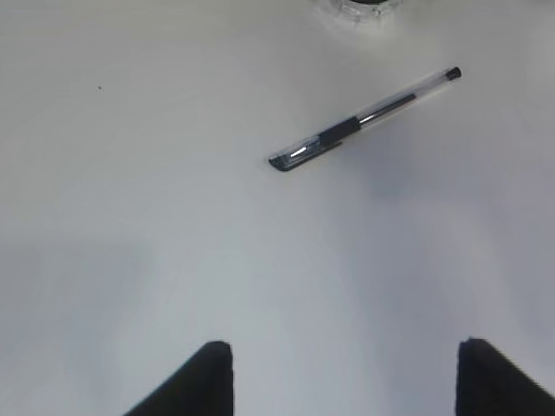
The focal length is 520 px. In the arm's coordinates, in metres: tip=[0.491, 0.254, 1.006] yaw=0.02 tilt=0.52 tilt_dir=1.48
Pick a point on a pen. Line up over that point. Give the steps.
Pen: at (365, 114)
Where the gripper would land: (317, 339)
Offset right in the image ≈ 0.031 m
Offset up in the image ≈ 0.156 m
Image right, in the arm's axes = (cos(yaw), sin(yaw)) = (cos(0.02), sin(0.02)) = (1.000, 0.020)
Image up, in the arm's axes = (-sin(yaw), cos(yaw)) = (-0.020, 1.000)
Move = offset right * image right + offset up * image up = 0.031 * (1.000, 0.020) + 0.156 * (-0.020, 1.000) = (0.028, 0.157) m
Target = tip + move = (0.491, 0.254) + (0.028, 0.157) = (0.519, 0.411) m
Length of the move = sqrt(0.028^2 + 0.157^2) = 0.159 m
Lined up before the move (within 0.02 m)? 0.159 >= 0.02, so no
